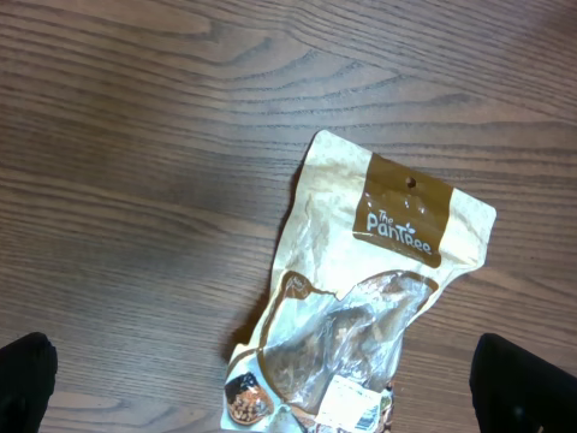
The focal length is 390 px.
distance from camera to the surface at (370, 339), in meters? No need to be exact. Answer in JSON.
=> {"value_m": 0.29}
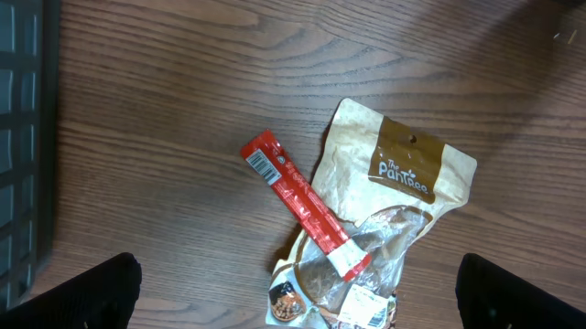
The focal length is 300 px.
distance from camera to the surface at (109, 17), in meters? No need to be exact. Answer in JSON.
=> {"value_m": 0.24}
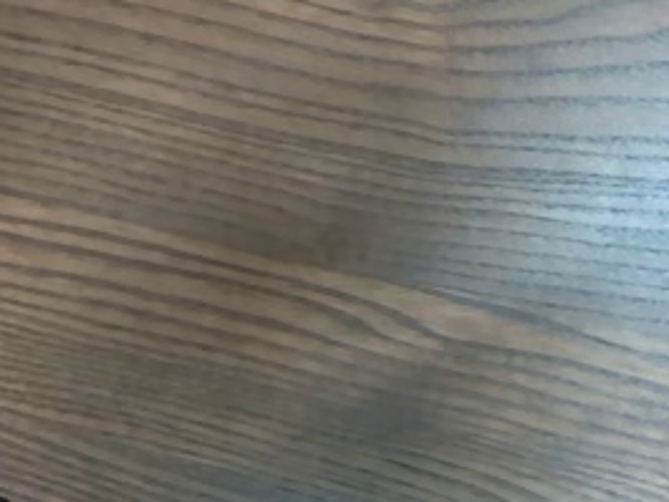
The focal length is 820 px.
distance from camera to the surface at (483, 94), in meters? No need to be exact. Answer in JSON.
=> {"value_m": 0.25}
